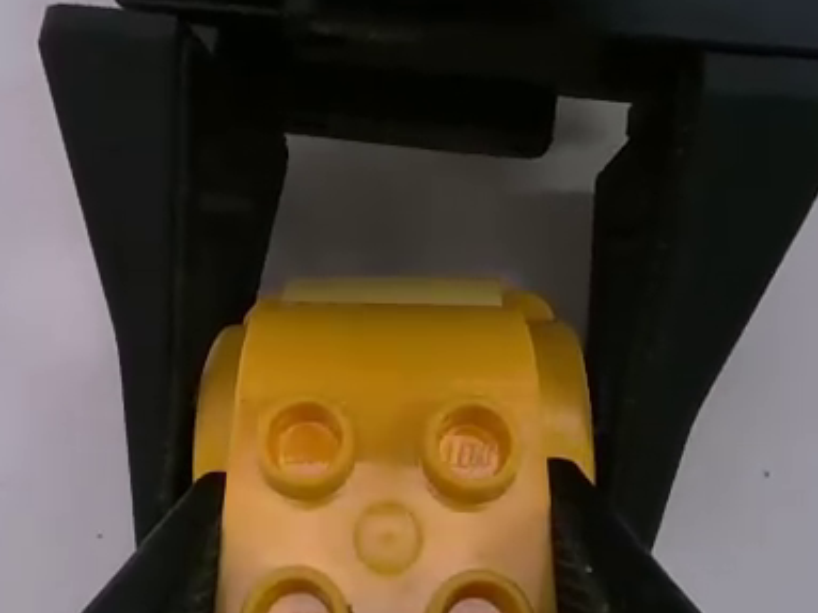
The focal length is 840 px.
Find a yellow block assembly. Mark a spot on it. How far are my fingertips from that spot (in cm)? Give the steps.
Where the fingertips would meet: pixel (385, 516), depth ≈ 9.5 cm
Yellow block assembly: pixel (385, 423), depth ≈ 8.7 cm
Ahead = object depth − fingertip depth = 8.7 − 9.5 = -0.8 cm
Right of the fingertips ≈ 0.0 cm
Down from the fingertips ≈ -1.2 cm
Total distance = √(ahead² + right² + down²) = √((-0.8)² + 0.0² + (-1.2)²) = 1.4 cm
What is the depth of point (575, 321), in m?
0.15
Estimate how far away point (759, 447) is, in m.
0.14
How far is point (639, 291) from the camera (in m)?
0.10
